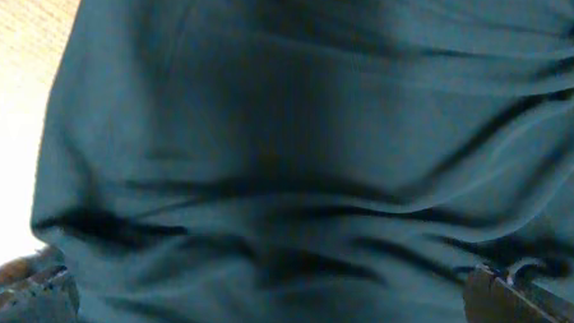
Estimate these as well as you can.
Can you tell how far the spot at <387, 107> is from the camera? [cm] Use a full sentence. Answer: In camera coordinates, the spot at <387, 107> has a depth of 28 cm.
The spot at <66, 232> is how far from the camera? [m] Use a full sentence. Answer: In camera coordinates, the spot at <66, 232> has a depth of 0.22 m.
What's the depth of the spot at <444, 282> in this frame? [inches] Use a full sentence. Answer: The range from the camera to the spot at <444, 282> is 12 in.
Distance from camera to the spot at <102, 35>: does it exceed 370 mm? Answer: no
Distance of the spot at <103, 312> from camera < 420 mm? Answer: yes
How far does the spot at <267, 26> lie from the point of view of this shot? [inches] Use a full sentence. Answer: The distance between the lens and the spot at <267, 26> is 10 in.
